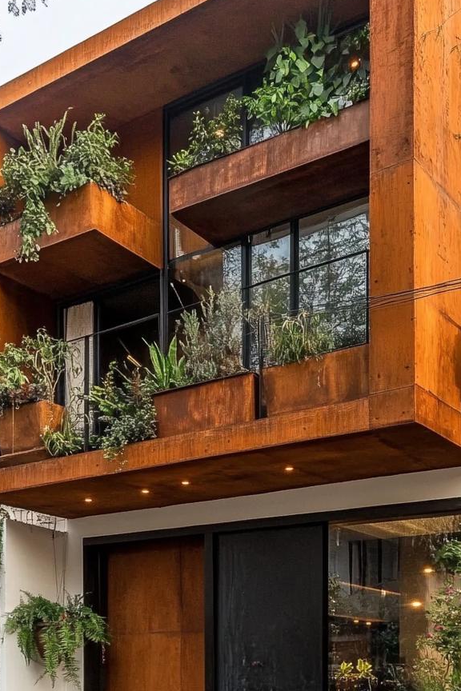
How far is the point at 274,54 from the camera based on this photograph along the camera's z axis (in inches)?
535

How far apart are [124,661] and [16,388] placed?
4145 mm

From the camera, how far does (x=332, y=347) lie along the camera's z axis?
477 inches

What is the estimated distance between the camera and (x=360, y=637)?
42.5ft

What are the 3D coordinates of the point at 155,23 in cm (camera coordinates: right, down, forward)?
(-89, -384, 1361)

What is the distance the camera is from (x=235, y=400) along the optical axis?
12.3 meters

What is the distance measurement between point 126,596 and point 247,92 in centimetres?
696

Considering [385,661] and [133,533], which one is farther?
[133,533]

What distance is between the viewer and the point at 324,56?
12985mm

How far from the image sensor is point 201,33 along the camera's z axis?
44.8 ft

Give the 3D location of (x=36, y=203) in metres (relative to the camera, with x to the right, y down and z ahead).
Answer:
(-2.43, -1.78, 14.26)

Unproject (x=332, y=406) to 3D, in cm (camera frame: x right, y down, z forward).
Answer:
(100, 60, 1114)

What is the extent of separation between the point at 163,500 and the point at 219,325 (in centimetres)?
254

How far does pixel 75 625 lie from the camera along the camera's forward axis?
49.9ft

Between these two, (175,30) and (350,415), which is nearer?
(350,415)

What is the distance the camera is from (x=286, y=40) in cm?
1366

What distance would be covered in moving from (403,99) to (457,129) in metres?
0.99

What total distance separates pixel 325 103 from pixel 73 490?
563cm

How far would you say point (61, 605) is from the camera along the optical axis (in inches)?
613

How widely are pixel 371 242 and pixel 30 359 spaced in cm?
543

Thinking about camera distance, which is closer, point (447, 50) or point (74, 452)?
point (447, 50)
